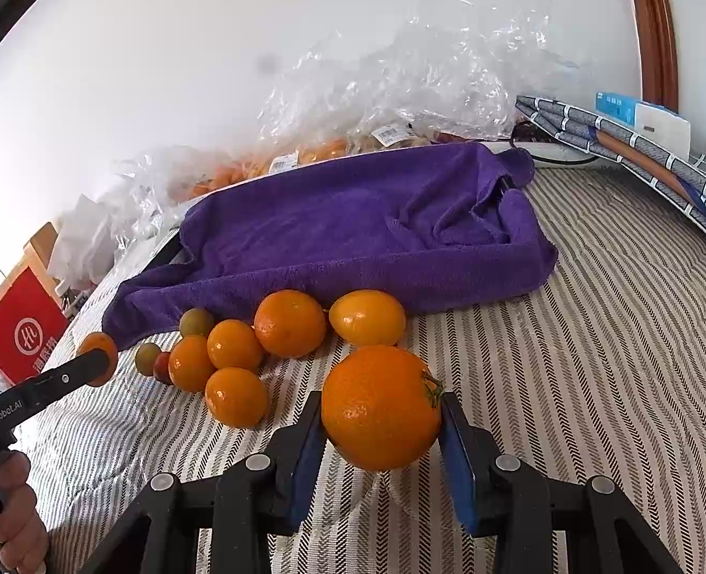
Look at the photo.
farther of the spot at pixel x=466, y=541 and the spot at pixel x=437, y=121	the spot at pixel x=437, y=121
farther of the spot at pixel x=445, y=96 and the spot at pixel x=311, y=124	the spot at pixel x=311, y=124
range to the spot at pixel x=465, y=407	13.2 centimeters
